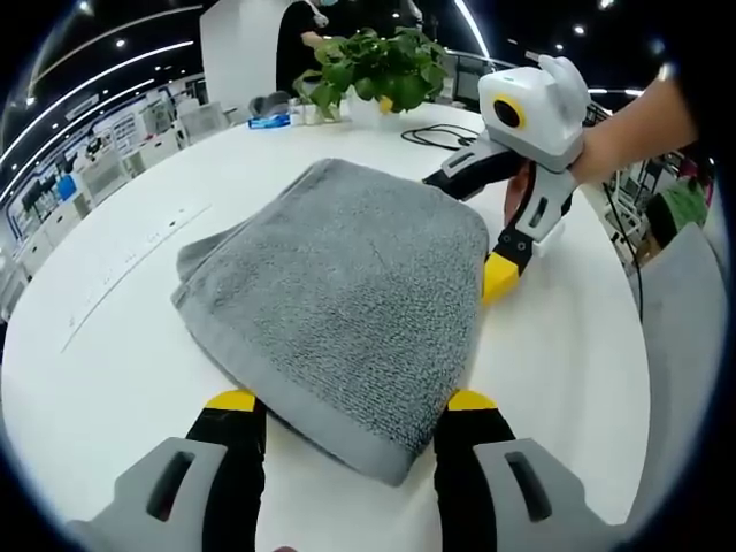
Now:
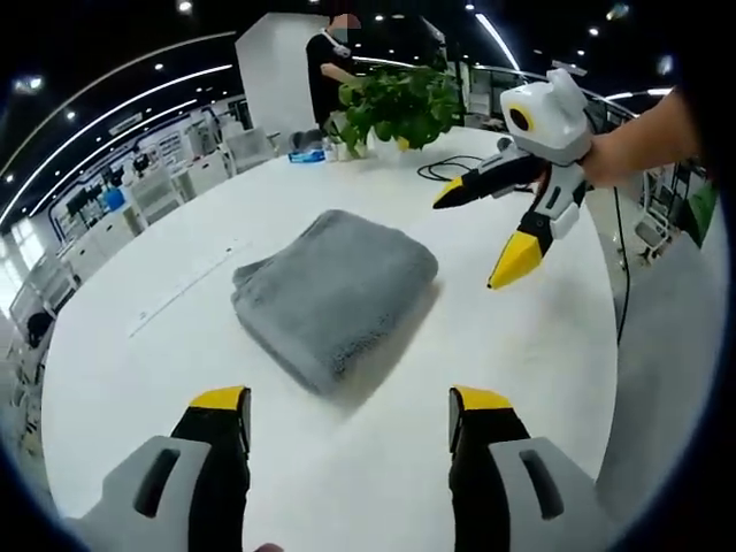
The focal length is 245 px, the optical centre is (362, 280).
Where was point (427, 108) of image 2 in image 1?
[415, 70]
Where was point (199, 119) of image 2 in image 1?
[155, 99]
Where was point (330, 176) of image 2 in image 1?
[297, 141]
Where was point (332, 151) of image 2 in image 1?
[299, 114]
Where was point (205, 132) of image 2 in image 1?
[160, 110]
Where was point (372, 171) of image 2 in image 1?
[346, 135]
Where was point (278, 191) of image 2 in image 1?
[236, 156]
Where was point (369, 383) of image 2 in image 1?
hidden
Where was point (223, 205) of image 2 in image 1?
[171, 176]
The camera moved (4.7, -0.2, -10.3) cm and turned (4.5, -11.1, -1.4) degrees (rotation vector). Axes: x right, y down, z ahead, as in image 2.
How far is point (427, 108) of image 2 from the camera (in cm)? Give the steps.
Same point in image 1: (415, 70)
Lens distortion: too large to triangulate
Depth by eye ~ 49.9 cm
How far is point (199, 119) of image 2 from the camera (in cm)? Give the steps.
Same point in image 1: (155, 99)
Lens distortion: too large to triangulate
Depth by eye ~ 348.3 cm
